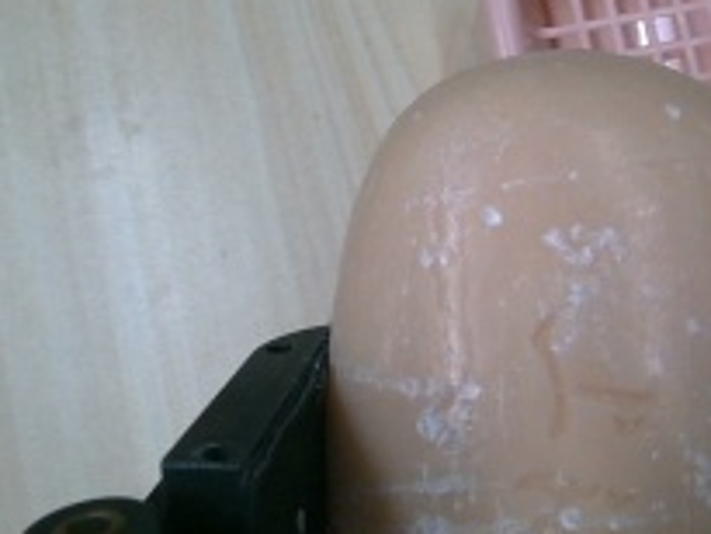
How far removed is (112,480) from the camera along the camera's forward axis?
0.21 metres

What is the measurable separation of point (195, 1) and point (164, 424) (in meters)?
0.12

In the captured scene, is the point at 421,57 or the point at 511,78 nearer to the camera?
the point at 511,78

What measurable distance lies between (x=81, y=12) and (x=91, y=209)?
5.8cm

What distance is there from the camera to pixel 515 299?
2.78 inches

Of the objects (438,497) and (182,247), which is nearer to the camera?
(438,497)

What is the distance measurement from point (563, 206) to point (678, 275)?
1.3cm

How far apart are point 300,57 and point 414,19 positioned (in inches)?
1.35

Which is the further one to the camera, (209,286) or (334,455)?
(209,286)

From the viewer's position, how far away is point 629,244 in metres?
0.07

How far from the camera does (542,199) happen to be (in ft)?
0.23

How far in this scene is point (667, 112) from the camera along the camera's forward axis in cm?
7.4

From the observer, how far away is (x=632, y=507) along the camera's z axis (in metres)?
0.07

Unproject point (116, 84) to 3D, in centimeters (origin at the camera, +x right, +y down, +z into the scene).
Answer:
(-6.5, -5.1, 23.0)

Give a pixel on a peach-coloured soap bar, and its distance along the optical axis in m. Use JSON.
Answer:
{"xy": [570, 410], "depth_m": 0.068}

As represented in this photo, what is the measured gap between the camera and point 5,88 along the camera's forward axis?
23.5 cm

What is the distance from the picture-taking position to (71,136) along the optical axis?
22.9cm

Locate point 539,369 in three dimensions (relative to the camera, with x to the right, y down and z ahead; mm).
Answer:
(17, 10, 69)
